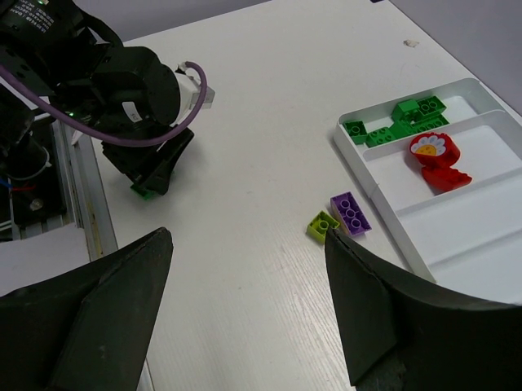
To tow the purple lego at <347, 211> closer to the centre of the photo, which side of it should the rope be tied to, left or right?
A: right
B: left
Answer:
B
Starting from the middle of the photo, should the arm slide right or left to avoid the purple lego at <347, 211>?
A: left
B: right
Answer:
A
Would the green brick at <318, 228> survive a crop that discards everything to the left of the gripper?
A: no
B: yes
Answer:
B
